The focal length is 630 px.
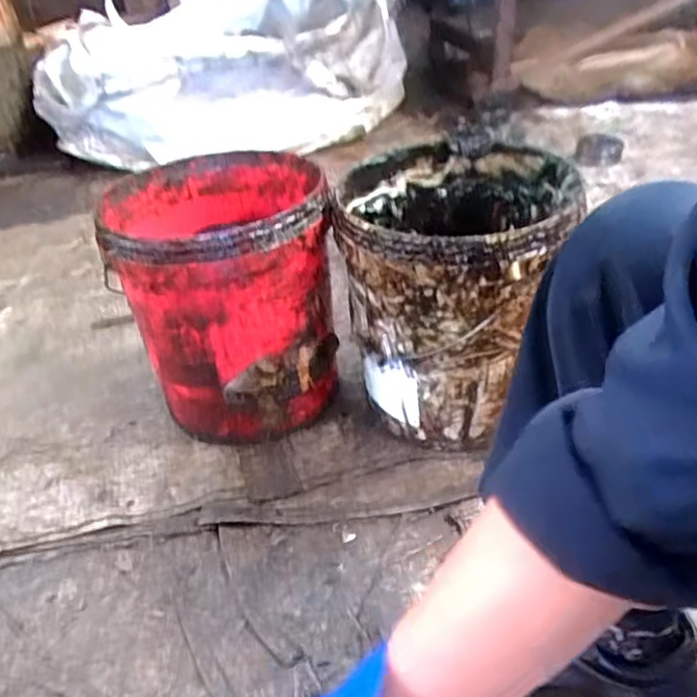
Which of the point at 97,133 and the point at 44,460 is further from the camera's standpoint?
the point at 97,133

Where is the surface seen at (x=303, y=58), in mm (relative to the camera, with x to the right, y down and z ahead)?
(-120, -773, 1692)

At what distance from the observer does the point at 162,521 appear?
81.0 centimetres

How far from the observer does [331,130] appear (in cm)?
170.3

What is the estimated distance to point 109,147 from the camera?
187.3 centimetres

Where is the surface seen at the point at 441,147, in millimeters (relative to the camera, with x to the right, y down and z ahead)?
(127, -275, 868)

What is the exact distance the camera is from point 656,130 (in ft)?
5.19

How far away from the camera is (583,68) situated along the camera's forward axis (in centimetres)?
181.6

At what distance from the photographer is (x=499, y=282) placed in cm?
69.6

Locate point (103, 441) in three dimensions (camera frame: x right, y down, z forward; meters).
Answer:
(-0.355, 0.135, 0.922)

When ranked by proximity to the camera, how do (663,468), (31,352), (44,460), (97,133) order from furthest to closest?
1. (97,133)
2. (31,352)
3. (44,460)
4. (663,468)

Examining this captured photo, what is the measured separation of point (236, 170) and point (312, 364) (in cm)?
33.0

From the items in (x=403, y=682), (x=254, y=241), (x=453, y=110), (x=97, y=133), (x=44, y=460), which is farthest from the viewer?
(x=97, y=133)

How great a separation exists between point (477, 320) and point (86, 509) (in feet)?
1.82

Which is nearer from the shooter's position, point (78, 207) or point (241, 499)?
point (241, 499)

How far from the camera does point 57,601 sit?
732 millimetres

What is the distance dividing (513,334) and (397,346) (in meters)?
0.14

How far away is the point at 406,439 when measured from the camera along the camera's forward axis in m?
0.88

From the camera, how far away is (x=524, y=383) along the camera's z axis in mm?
472

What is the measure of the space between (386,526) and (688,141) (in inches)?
50.55

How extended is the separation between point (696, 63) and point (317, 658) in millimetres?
2131

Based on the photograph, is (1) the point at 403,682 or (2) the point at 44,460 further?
(2) the point at 44,460

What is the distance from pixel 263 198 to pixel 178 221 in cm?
13.2
